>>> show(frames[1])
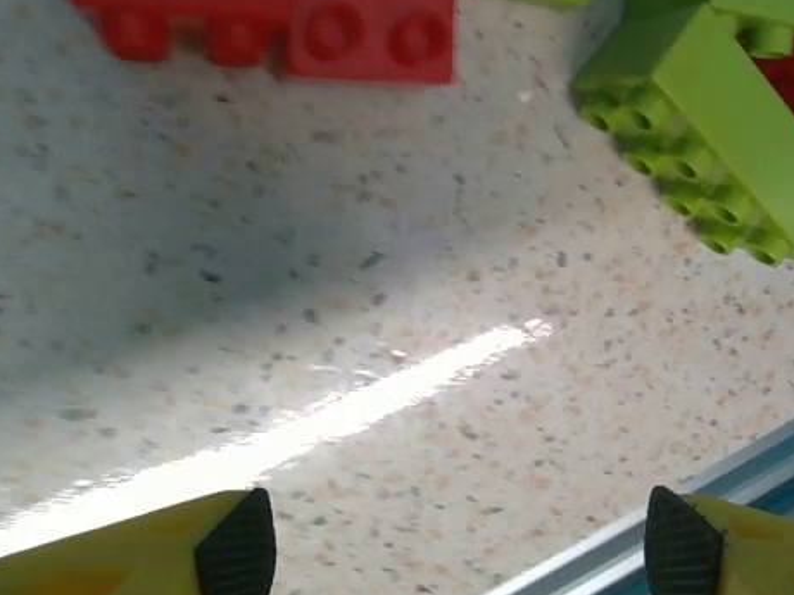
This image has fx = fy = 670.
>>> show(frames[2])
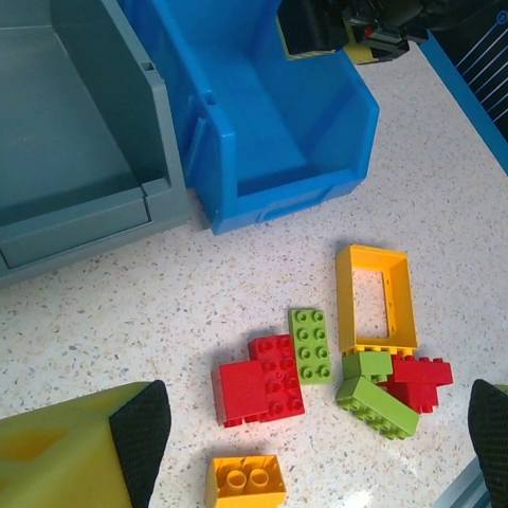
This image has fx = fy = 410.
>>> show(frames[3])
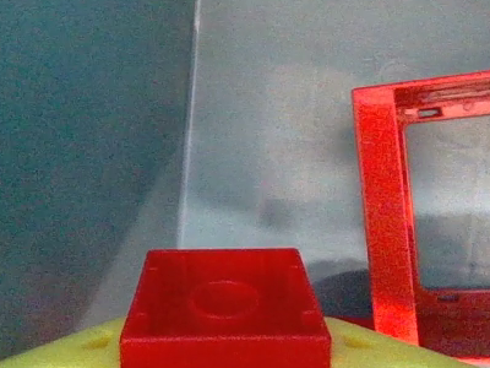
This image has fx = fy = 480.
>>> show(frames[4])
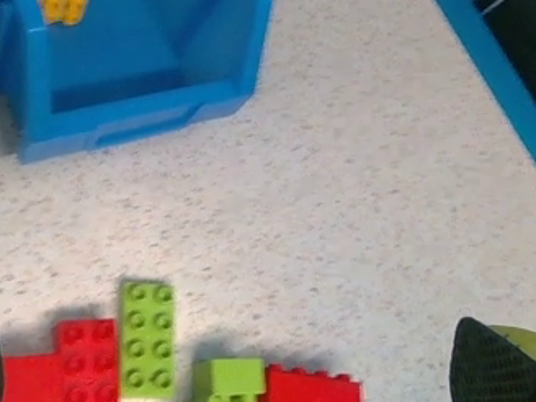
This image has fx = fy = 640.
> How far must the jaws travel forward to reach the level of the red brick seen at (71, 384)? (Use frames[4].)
Roughly 162 millimetres
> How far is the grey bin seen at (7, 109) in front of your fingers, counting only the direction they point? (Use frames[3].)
Roughly 9 millimetres
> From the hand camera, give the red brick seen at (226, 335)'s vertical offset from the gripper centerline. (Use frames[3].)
20 millimetres up
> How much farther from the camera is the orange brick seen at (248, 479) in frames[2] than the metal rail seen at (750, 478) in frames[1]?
64 millimetres
